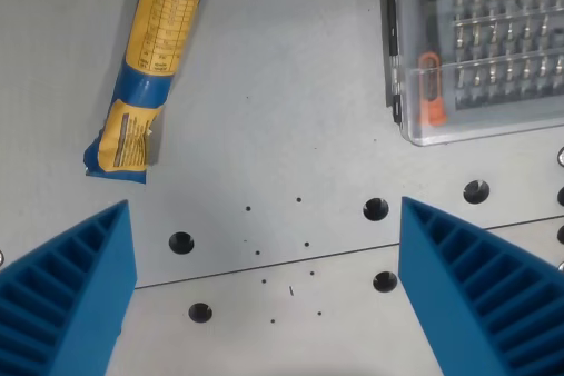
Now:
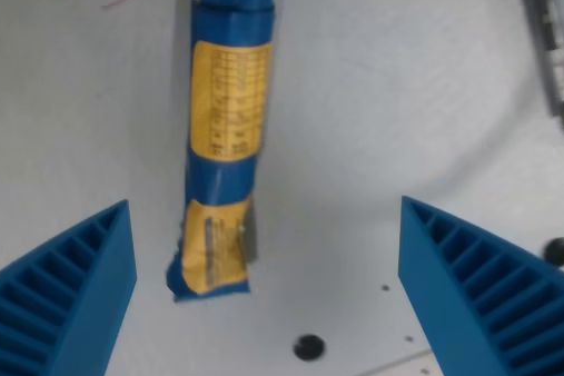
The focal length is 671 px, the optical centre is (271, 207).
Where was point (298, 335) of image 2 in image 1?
[175, 232]
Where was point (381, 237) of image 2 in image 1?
[252, 167]
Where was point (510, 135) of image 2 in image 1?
[356, 112]
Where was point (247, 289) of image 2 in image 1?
[144, 182]
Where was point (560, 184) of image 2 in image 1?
[385, 157]
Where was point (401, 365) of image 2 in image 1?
[248, 272]
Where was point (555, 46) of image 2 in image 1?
[396, 53]
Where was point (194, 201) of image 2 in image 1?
[118, 100]
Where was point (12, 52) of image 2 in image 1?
out of view
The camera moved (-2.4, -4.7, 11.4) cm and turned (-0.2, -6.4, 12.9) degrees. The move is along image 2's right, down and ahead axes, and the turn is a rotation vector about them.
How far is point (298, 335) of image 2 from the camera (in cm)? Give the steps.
Match in image 1: (175, 232)
Lens distortion: small
Corrected for the turn = (175, 232) rotated by (0.2, 6.4, -12.9) degrees = (258, 242)
Parallax in y = 242 - 335 = -93 px
Pixels from centre = 242 - 207 = 35 px
Depth = (focal length * move down - pixels from centre * move ahead) / parallax = (671 * (-4.7) - 35 * 11.4) / (-93) = (-3153.7 - 399) / (-93) = -3552.7 / (-93) = 38.2 cm
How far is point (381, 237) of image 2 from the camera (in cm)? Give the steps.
Match in image 1: (252, 167)
Lens distortion: small
Corrected for the turn = (252, 167) rotated by (0.2, 6.4, -12.9) degrees = (318, 161)
Parallax in y = 161 - 237 = -76 px
Pixels from centre = 161 - 207 = -46 px
Depth = (focal length * move down - pixels from centre * move ahead) / parallax = (671 * (-4.7) - (-46) * 11.4) / (-76) = (-3153.7 - (-524.4)) / (-76) = -2629.3 / (-76) = 34.6 cm
